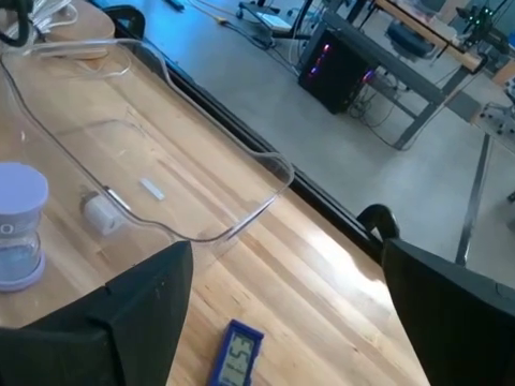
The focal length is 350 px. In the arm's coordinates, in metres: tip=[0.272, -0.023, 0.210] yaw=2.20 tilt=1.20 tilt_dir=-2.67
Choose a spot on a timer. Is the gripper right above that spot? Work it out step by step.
Timer: pixel (239, 349)
Going straight down, the gripper lands: below the picture
Error right in the picture: about 0.060 m
Error up in the picture: about 0.062 m
Picture right, in the arm's axes = (cos(yaw), sin(yaw)) = (cos(2.20), sin(2.20)) = (-0.589, 0.808)
Picture up, in the arm's axes = (-sin(yaw), cos(yaw)) = (-0.808, -0.589)
Move = error right * picture right + error up * picture up = 0.060 * (-0.589, 0.808) + 0.062 * (-0.808, -0.589) = (-0.085, 0.012) m
Goal = tip + move = (0.272, -0.023) + (-0.085, 0.012) = (0.187, -0.011) m
Length of the move = sqrt((-0.085)^2 + 0.012^2) = 0.086 m
Lined up (within 0.02 m)? 0.086 >= 0.02, so no
